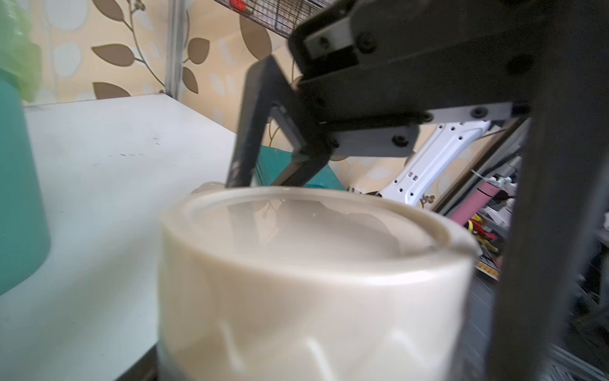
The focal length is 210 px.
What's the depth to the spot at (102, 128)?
47.3 centimetres
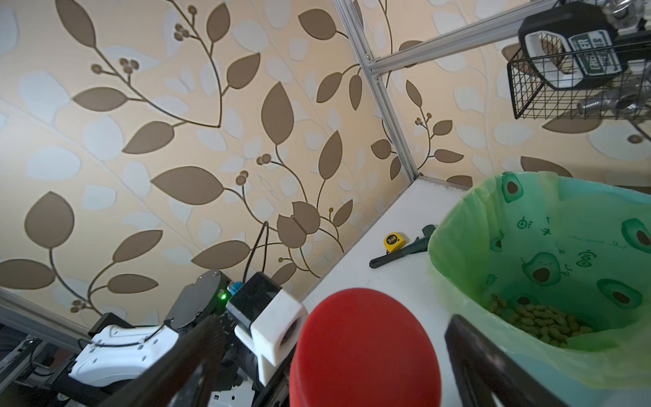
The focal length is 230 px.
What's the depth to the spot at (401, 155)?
88.6 centimetres
